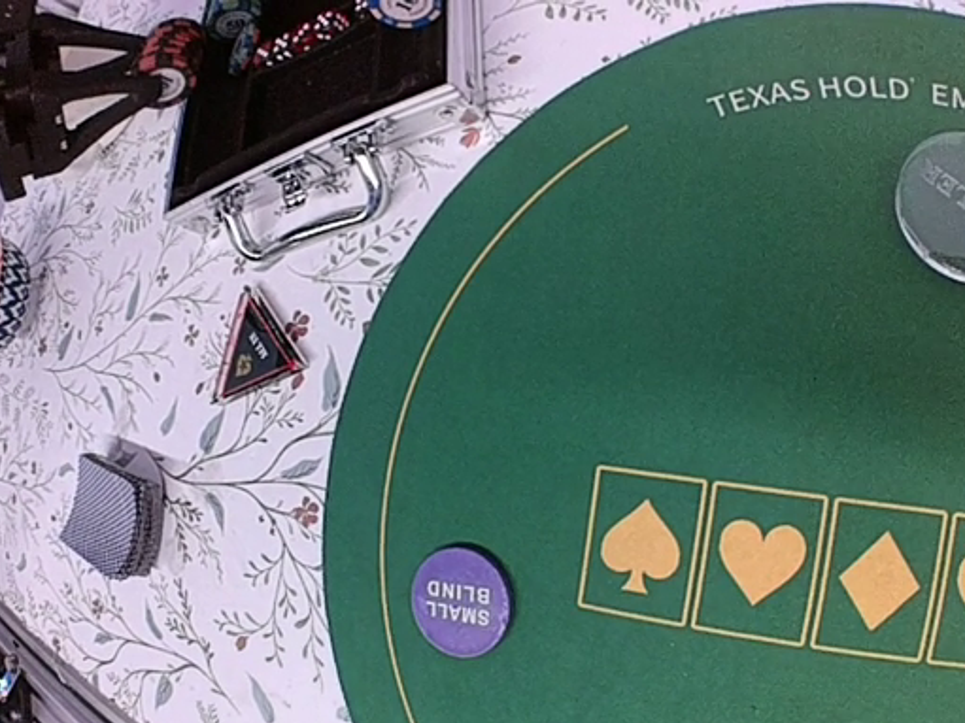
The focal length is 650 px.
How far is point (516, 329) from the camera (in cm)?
26.3
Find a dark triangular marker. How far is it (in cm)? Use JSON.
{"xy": [261, 353], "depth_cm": 31.4}
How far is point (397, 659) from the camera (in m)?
0.276
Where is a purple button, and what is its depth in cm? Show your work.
Pixel: (461, 593)
Edges: (461, 548), (461, 657)
Apparent size = 657 - 548 = 109 px
Real size ≈ 4.7 cm
Depth = focal length · real size / apparent size = 650 · 4.7 / 109 = 28.0 cm
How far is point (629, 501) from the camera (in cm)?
24.1
